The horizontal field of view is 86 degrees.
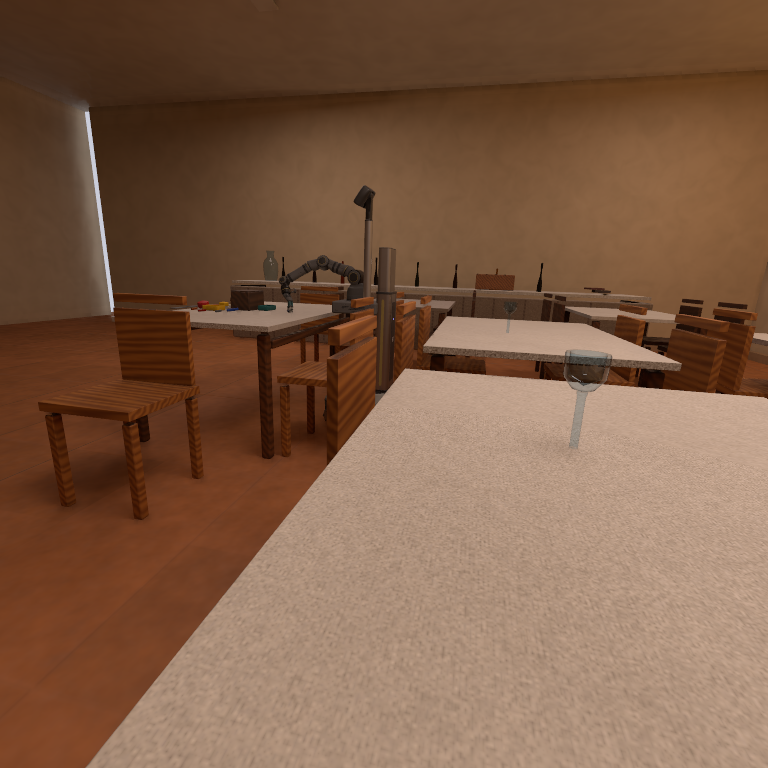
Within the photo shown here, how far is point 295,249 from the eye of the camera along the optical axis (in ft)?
25.50

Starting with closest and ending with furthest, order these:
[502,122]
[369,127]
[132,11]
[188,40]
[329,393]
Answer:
[329,393] < [132,11] < [188,40] < [502,122] < [369,127]

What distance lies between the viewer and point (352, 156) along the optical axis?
716.0 centimetres

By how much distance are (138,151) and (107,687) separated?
958.1 cm

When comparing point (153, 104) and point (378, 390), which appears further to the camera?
point (153, 104)

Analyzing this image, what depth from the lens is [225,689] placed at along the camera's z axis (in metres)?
0.28

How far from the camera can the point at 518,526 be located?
1.562 ft

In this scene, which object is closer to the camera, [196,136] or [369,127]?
[369,127]

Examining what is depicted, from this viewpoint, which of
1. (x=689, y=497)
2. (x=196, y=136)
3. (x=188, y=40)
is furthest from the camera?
(x=196, y=136)

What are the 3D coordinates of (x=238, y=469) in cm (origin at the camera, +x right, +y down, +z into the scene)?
(-79.1, 46.5, 224.1)

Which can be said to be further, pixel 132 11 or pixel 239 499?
pixel 132 11

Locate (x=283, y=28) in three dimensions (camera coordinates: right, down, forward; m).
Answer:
(-1.260, -4.457, 5.169)

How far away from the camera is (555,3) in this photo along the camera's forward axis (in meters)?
4.53

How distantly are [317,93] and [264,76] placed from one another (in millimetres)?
926

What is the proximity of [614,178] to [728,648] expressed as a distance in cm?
773.2

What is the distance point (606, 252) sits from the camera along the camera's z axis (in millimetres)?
6688

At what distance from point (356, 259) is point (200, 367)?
13.093ft

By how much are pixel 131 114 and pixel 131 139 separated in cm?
42.7

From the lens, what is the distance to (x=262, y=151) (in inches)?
293.95

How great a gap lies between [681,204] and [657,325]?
1.85 m

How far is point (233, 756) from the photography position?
241mm

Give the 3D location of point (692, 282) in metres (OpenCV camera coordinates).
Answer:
(4.888, -1.608, 6.533)

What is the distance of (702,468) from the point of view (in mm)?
646
